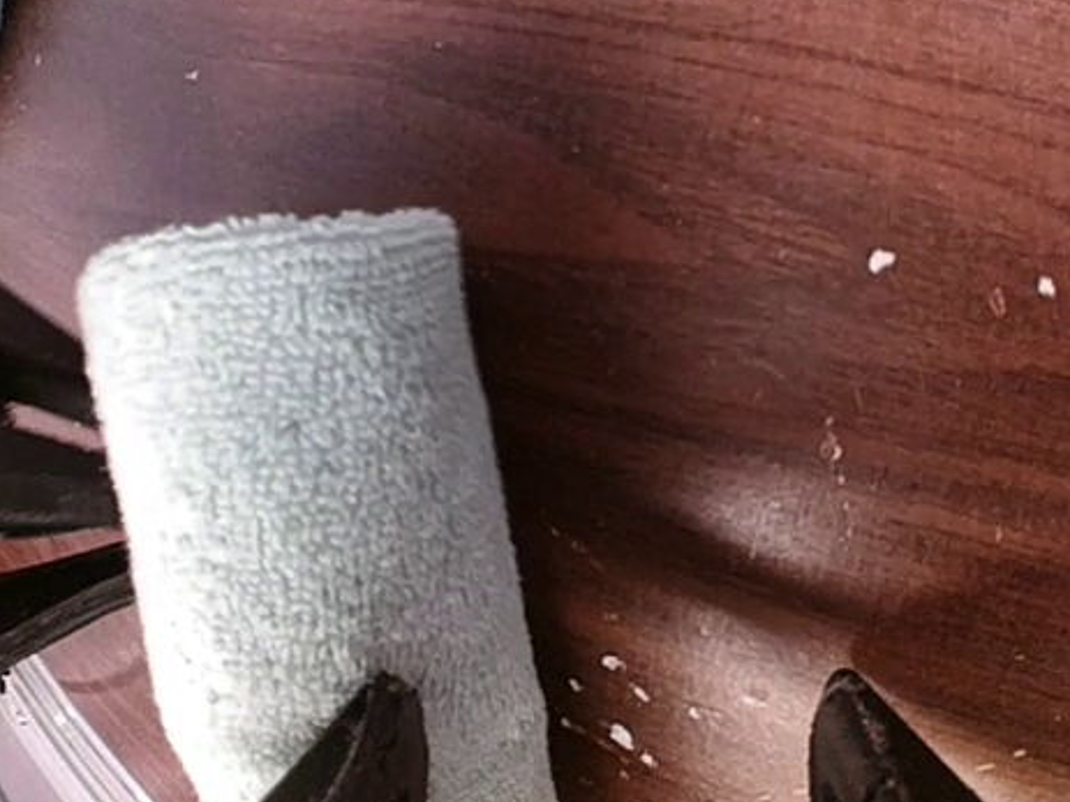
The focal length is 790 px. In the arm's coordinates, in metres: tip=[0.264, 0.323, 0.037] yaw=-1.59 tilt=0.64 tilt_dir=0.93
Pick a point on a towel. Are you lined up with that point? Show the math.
Towel: pixel (283, 368)
Going straight down, the gripper lands at: (695, 639)
Offset right in the picture ≈ -0.026 m
Offset up in the picture ≈ 0.049 m
Picture right, in the arm's axes = (cos(yaw), sin(yaw)) = (cos(-1.59), sin(-1.59)) = (-0.019, -1.000)
Picture up, in the arm's axes = (-sin(yaw), cos(yaw)) = (1.000, -0.019)
Move = offset right · picture right + offset up · picture up = -0.026 · (-0.019, -1.000) + 0.049 · (1.000, -0.019) = (0.049, 0.025) m
Goal = tip + move = (0.264, 0.323) + (0.049, 0.025) = (0.313, 0.348) m
Distance to move = √(0.049² + 0.025²) = 0.055 m
Lined up (within 0.02 m)? 0.055 ≥ 0.02, so no
